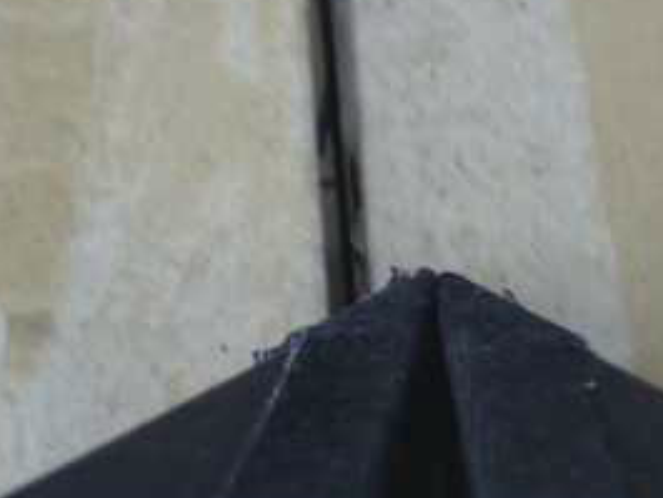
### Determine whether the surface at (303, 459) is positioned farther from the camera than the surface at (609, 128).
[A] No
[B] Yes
[A]

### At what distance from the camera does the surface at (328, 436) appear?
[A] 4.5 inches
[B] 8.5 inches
[A]

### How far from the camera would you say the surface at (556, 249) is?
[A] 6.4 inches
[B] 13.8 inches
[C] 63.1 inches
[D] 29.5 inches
[A]

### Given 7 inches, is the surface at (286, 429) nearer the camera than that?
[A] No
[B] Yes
[B]

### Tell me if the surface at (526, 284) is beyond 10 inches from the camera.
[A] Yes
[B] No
[B]

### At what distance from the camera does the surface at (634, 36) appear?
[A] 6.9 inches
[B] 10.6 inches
[A]

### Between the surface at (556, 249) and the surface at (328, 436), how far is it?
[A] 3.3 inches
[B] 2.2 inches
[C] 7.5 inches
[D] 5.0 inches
[B]

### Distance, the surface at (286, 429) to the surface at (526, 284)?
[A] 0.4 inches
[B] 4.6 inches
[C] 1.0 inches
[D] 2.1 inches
[D]

